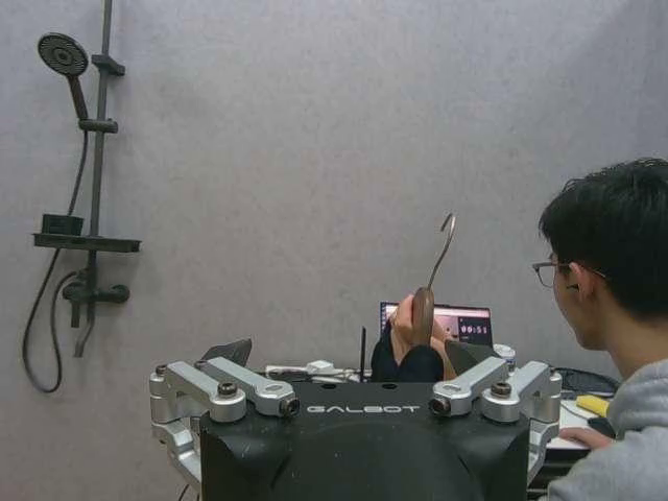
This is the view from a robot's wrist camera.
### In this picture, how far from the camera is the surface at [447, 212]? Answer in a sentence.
From where the picture was taken, the surface at [447, 212] is about 4.4 feet away.

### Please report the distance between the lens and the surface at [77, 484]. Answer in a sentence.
From where the picture was taken, the surface at [77, 484] is about 4.4 feet away.

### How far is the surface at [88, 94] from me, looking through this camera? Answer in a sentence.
The surface at [88, 94] appears at a camera distance of 4.3 feet.

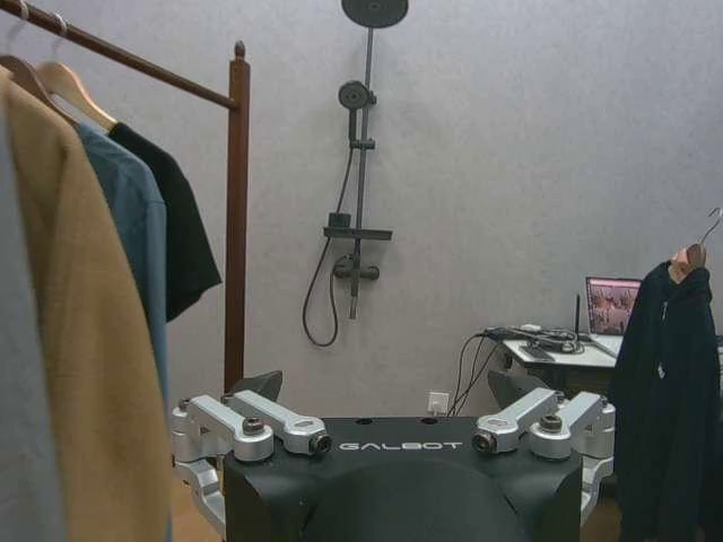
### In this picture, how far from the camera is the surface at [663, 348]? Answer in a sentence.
From where the picture was taken, the surface at [663, 348] is about 3.4 feet away.

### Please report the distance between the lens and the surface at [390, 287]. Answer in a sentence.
From where the picture was taken, the surface at [390, 287] is about 6.3 feet away.

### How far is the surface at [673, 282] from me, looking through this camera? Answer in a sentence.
The surface at [673, 282] appears at a camera distance of 3.5 feet.

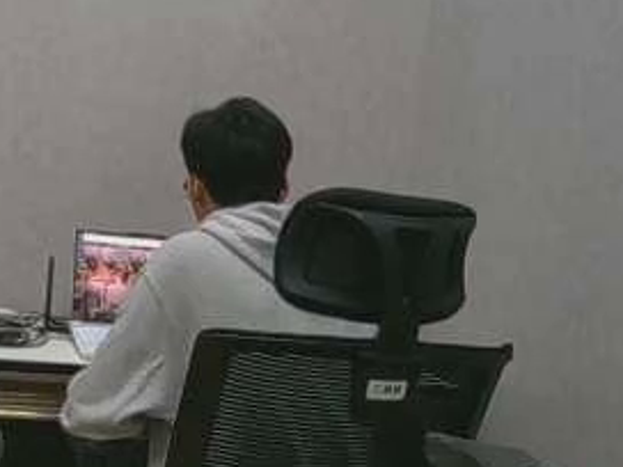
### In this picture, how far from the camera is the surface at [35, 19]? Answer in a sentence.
From where the picture was taken, the surface at [35, 19] is about 7.1 feet away.

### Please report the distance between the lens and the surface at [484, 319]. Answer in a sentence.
From where the picture was taken, the surface at [484, 319] is about 6.9 feet away.

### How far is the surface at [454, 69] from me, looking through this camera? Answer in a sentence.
The surface at [454, 69] appears at a camera distance of 7.7 feet.

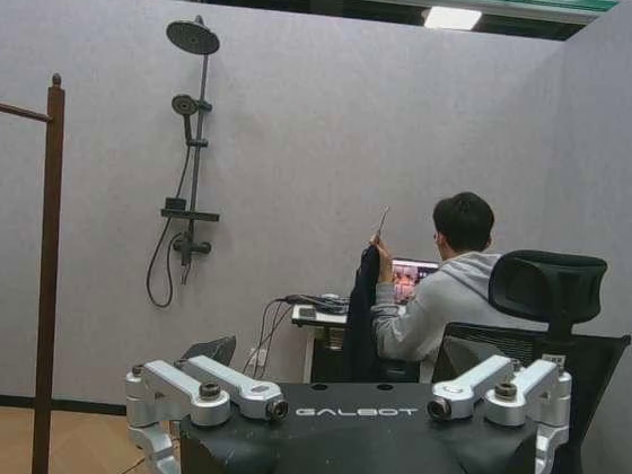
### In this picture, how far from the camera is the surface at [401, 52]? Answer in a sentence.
From where the picture was taken, the surface at [401, 52] is about 7.4 feet away.

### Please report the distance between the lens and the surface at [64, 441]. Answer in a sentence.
From where the picture was taken, the surface at [64, 441] is about 6.7 feet away.

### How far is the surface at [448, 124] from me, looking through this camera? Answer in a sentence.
The surface at [448, 124] appears at a camera distance of 7.4 feet.

